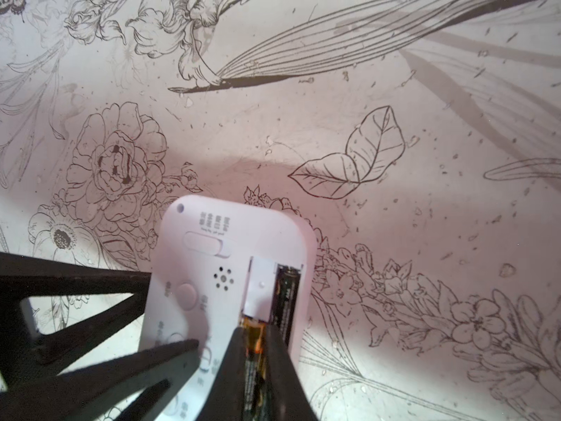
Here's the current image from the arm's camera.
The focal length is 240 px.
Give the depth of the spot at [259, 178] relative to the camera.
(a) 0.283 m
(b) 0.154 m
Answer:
b
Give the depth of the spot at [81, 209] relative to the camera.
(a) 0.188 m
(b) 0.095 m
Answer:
a
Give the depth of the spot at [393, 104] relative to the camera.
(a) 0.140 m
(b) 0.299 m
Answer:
a
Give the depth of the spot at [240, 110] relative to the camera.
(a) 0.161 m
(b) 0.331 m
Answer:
a
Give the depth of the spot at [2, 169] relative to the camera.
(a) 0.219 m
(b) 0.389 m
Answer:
a
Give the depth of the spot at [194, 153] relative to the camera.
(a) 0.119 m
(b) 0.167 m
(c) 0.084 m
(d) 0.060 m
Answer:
b
